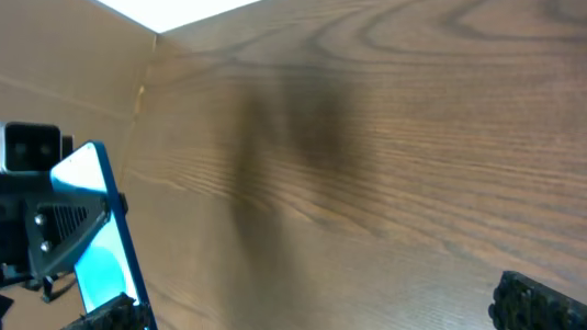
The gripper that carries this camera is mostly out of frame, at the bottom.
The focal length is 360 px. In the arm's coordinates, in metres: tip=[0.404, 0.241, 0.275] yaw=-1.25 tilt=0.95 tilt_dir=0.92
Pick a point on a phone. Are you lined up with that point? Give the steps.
Phone: at (106, 269)
Spot straight below the gripper: (504, 305)
Gap right in the image ≈ -0.218 m
Gap up in the image ≈ 0.023 m
Image right, in the arm's axes = (cos(yaw), sin(yaw)) = (cos(-1.25), sin(-1.25)) = (0.315, -0.949)
Image up, in the arm's axes = (-sin(yaw), cos(yaw)) = (0.949, 0.315)
Move = gap right * image right + gap up * image up = -0.218 * (0.315, -0.949) + 0.023 * (0.949, 0.315) = (-0.047, 0.214) m
Goal = tip + move = (0.404, 0.241) + (-0.047, 0.214) = (0.357, 0.455) m
Distance to move = sqrt((-0.047)^2 + 0.214^2) = 0.219 m
Lined up (within 0.02 m)? 0.219 >= 0.02, so no
